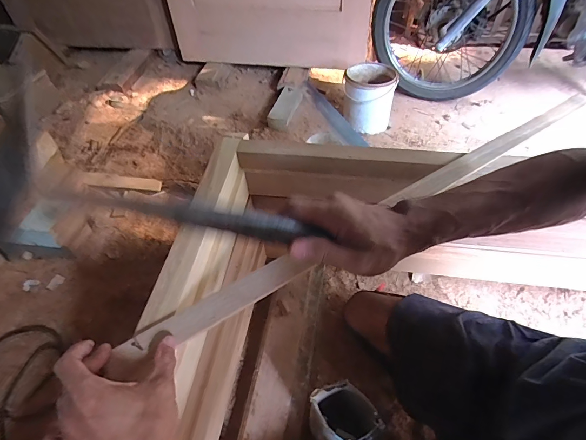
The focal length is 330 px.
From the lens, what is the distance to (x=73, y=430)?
0.282m

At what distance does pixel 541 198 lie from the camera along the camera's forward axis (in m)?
0.315

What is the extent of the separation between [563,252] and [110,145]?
1.354m

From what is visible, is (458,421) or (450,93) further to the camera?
(450,93)

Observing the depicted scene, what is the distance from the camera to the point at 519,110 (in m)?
1.261

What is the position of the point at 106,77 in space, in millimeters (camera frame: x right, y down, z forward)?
(-766, -588, 1434)

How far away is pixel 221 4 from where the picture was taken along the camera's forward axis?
135.1 centimetres

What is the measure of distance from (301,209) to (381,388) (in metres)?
0.555

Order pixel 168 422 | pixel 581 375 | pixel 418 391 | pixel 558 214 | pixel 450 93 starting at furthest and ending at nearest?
pixel 450 93, pixel 418 391, pixel 581 375, pixel 558 214, pixel 168 422

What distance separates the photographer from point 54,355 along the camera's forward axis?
2.415 ft

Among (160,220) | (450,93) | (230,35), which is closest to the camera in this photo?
(160,220)

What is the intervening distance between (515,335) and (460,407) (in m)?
0.143

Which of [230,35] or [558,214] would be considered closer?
[558,214]

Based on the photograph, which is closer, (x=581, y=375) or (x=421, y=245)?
(x=421, y=245)

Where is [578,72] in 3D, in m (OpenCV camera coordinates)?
(1.274, -0.658, 1.419)

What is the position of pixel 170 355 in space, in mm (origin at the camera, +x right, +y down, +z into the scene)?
(-125, 139, 346)

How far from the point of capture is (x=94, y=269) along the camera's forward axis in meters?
0.863

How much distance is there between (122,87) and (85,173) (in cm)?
51.2

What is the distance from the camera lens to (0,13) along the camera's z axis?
61.72 inches

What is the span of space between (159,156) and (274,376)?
0.851 meters

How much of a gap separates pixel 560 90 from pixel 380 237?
1593 millimetres

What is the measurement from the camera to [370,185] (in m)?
0.587

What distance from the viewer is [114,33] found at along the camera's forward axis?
1561 millimetres
